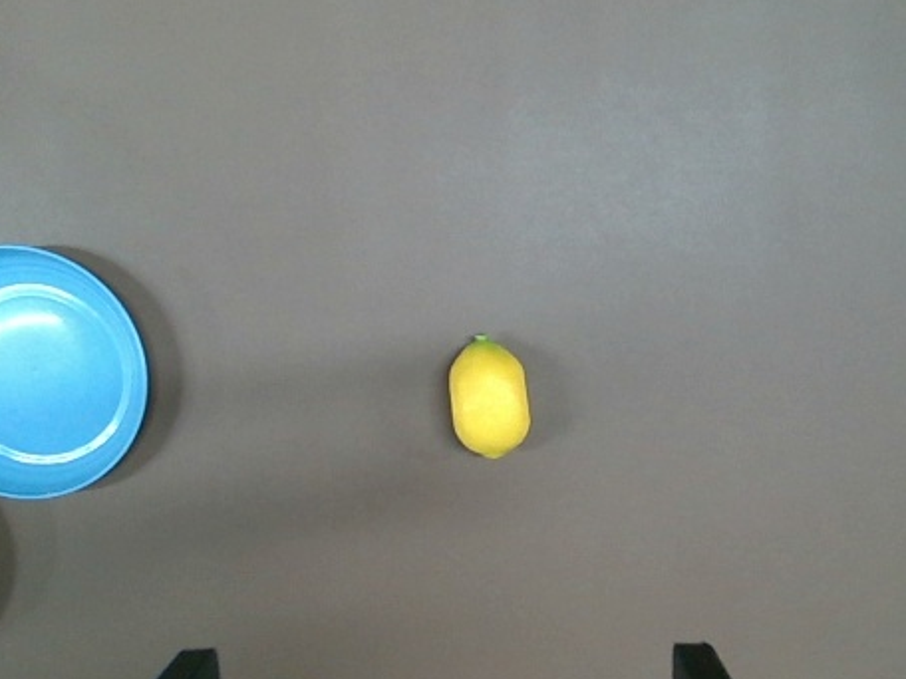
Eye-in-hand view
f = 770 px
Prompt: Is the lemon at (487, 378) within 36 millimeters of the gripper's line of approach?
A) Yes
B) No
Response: A)

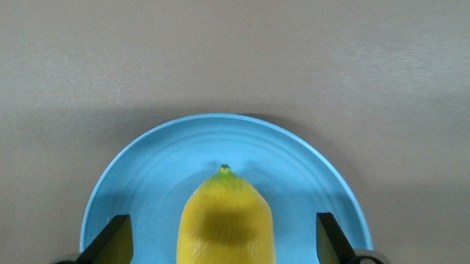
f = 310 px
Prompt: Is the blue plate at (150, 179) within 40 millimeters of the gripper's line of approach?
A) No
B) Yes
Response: A)

